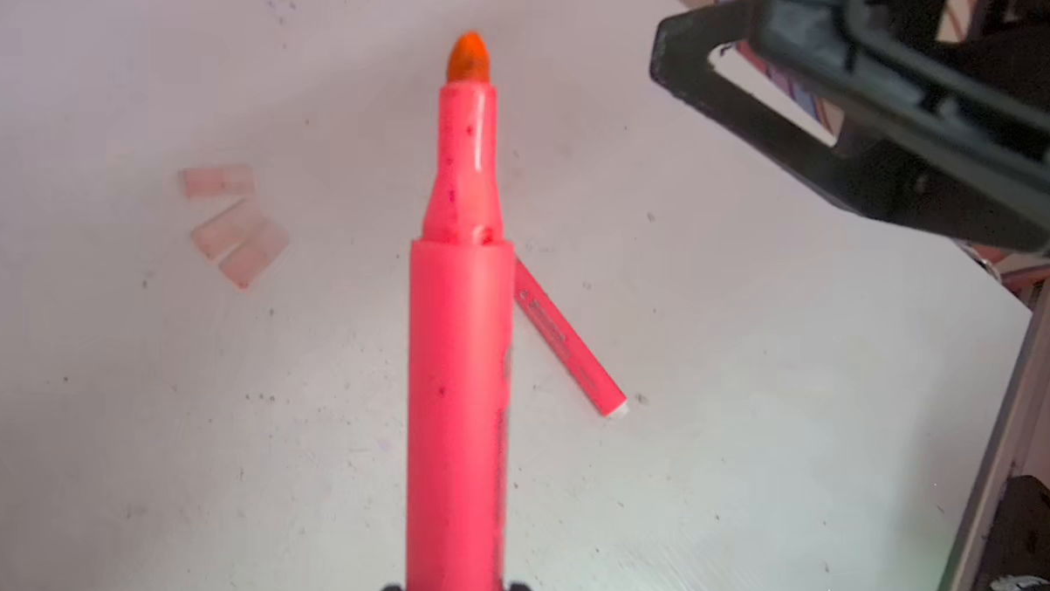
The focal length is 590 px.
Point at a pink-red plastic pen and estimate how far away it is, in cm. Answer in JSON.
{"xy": [462, 250], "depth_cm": 7.6}
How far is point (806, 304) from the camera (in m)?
0.40
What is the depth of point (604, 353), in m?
0.34
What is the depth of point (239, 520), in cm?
25.9
